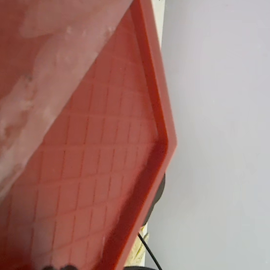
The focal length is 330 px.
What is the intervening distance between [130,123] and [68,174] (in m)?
0.044

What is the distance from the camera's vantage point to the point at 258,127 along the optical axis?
749mm

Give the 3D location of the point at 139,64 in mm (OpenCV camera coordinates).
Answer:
(1, -28, 140)

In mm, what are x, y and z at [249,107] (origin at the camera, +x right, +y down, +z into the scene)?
(227, -59, 751)

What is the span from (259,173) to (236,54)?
23.4 centimetres

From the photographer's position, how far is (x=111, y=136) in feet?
0.417

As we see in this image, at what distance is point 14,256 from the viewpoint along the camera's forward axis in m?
0.087

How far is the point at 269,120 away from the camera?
2.430 ft

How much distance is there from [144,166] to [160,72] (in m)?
0.041

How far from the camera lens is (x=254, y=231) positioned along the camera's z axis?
775mm

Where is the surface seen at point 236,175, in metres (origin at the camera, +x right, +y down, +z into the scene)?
(0.204, 0.075, 0.776)

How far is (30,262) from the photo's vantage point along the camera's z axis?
0.093 m

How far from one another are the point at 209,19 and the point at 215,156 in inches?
11.12

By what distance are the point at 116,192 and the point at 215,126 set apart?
2.190ft

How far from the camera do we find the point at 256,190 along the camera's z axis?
2.511 ft

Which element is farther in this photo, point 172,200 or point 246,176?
point 172,200

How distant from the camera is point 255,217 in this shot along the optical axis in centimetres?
77.0

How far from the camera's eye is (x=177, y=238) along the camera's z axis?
2.748 feet
